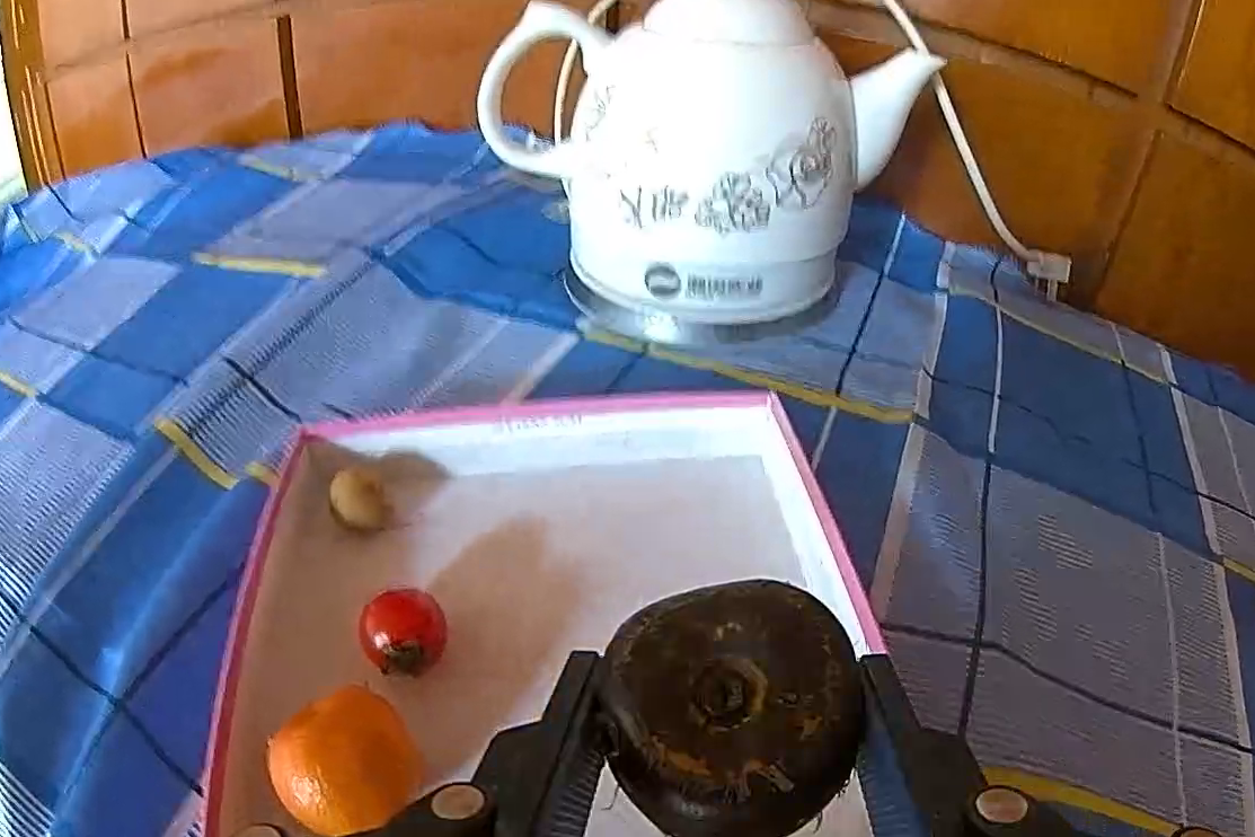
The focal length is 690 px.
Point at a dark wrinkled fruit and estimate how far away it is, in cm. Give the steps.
Pixel: (734, 687)
Edges: (611, 738), (863, 696)
Apparent size = √((863 − 611)² + (738 − 696)²) = 255 px
Real size ≈ 3.8 cm
Distance = focal length × real size / apparent size = 690 × 3.8 / 255 = 10.3 cm
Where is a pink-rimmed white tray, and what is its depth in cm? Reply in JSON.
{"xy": [547, 519], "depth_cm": 24.6}
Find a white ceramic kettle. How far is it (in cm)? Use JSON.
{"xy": [716, 157], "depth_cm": 27.7}
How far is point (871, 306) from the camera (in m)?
0.385
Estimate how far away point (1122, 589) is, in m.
0.256
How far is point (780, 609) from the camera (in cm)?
11.1
